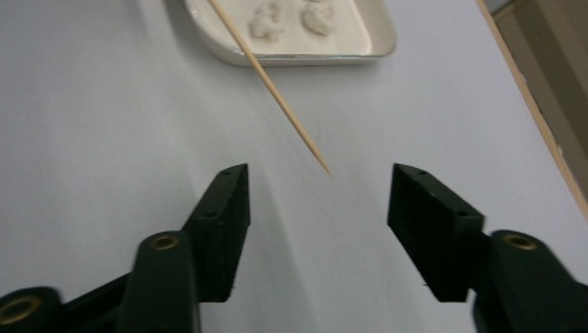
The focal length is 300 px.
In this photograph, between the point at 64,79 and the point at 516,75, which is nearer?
the point at 64,79

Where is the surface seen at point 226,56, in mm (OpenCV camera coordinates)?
(-33, -55, 151)

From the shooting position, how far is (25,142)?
108 mm

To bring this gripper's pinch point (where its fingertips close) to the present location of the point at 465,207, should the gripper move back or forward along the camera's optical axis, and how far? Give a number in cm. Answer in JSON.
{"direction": "back", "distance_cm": 4.1}

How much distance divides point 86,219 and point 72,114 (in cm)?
4.3

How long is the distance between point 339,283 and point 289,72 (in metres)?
0.122

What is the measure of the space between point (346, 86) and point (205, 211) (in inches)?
6.17

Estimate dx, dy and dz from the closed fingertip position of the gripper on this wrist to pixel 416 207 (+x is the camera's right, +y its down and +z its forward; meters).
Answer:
(0.026, 0.005, -0.027)

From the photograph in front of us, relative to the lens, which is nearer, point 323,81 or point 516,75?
point 323,81

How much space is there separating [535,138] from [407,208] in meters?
0.337

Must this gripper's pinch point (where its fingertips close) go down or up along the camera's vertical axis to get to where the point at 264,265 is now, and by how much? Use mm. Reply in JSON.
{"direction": "down", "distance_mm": 38}

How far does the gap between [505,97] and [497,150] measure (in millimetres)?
86

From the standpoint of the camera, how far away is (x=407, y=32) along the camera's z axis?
0.265 metres

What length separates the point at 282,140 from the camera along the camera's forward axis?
0.535 feet

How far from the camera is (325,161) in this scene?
173 millimetres

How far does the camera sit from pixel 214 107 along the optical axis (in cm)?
14.9

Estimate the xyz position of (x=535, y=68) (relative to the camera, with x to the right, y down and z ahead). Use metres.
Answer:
(0.880, -0.354, 1.085)

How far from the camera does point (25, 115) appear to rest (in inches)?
4.35

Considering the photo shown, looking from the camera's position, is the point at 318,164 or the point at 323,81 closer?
the point at 318,164

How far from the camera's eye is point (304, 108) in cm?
17.9

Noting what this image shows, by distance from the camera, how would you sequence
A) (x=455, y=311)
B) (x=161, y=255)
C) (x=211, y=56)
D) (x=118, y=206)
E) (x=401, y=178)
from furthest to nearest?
1. (x=455, y=311)
2. (x=211, y=56)
3. (x=118, y=206)
4. (x=401, y=178)
5. (x=161, y=255)

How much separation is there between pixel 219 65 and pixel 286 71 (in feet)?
0.135

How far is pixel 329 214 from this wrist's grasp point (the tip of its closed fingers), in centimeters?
5.5

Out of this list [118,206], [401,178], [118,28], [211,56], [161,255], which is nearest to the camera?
[161,255]

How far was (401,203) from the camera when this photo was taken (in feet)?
0.310

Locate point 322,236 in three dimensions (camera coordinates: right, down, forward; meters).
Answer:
(0.015, 0.036, 0.156)

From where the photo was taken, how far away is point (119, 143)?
0.403 ft
